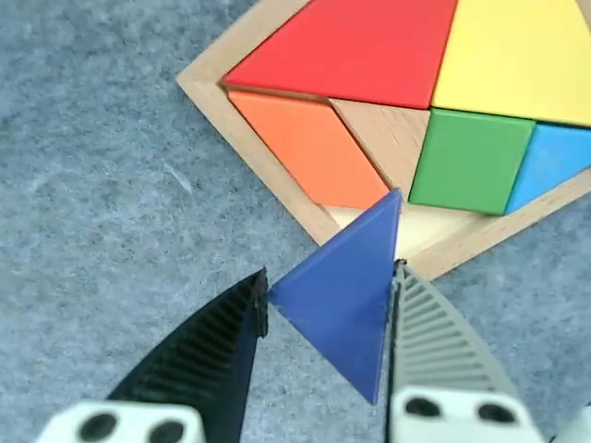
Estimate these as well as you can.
Query: What distance is the orange parallelogram seen at (309, 149) from the camera at? Report lengths in millimetres.
Result: 148
Query: If you stretched a string from pixel (485, 241) straight to the yellow triangle seen at (523, 55), how long would it be? Report lengths in millimetres.
Result: 67
Query: From the camera, how far is pixel (89, 268)? Report lengths in millimetres.
Result: 182
Query: Tell me the distance from the viewpoint to pixel (44, 31). Report lengths in millimetres.
Result: 140
Query: Depth estimate for the green square seen at (471, 156), please. Report lengths in millimetres.
Result: 146
Query: How far is the red triangle seen at (351, 46) from me, looking through this camera? Report lengths in millimetres.
Result: 132
